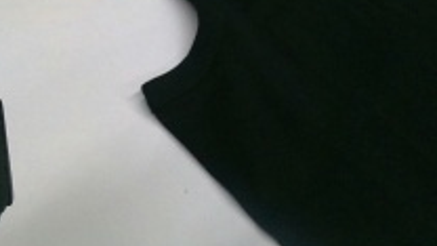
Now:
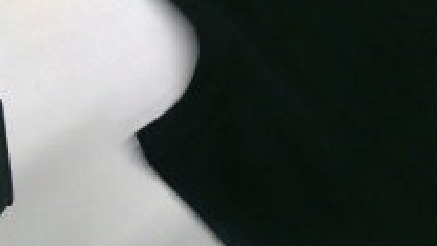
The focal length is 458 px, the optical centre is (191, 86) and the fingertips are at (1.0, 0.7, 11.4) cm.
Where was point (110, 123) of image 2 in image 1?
[120, 80]
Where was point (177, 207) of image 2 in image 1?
[173, 145]
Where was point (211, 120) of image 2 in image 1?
[206, 78]
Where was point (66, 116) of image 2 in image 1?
[83, 76]
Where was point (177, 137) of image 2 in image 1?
[176, 91]
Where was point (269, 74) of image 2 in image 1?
[259, 45]
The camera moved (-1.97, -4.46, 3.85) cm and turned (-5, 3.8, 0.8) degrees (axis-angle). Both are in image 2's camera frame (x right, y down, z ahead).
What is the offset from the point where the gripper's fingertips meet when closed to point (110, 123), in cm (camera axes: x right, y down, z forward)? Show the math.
Same point in image 1: (120, 80)
Lens distortion: small
With the camera's turn undone = (120, 80) rotated by (5, -3.8, -0.8) degrees = (88, 41)
Parallax in y = 41 - 123 = -82 px
Pixels from centre = 41 - 86 = -45 px
Depth = (focal length · move down - pixels from centre · move ahead) / parallax = (458 · (-4.46) - (-45) · 3.85) / (-82) = (-2042.68 - (-173.25)) / (-82) = -1869.43 / (-82) = 22.8 cm
Right of the camera = (x - centre x) · depth / focal length = (110 - 191) · 22.8 / 458 = -4.0 cm
Down from the camera = (y - centre y) · depth / focal length = (123 - 86) · 22.8 / 458 = 1.8 cm
From the fingertips = (right, down, depth) - fingertips = (-4.0, 1.8, 22.8) - (1.0, 0.7, 11.4) = (-5.0, 1.1, 11.4) cm
Between the fingers? no
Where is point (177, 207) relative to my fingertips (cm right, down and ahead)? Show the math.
Same point in image 1: (173, 145)
Lens distortion: small
With the camera's turn undone = (173, 145) rotated by (5, -3.8, -0.8) degrees = (143, 105)
Parallax in y = 105 - 207 = -102 px
Pixels from centre = 105 - 86 = 19 px
Depth = (focal length · move down - pixels from centre · move ahead) / parallax = (458 · (-4.46) - 19 · 3.85) / (-102) = (-2042.68 - 73.15) / (-102) = -2115.83 / (-102) = 20.7 cm
Right of the camera = (x - centre x) · depth / focal length = (177 - 191) · 20.7 / 458 = -0.6 cm
Down from the camera = (y - centre y) · depth / focal length = (207 - 86) · 20.7 / 458 = 5.5 cm
From the fingertips = (right, down, depth) - fingertips = (-0.6, 5.5, 20.7) - (1.0, 0.7, 11.4) = (-1.6, 4.8, 9.3) cm
Between the fingers? no
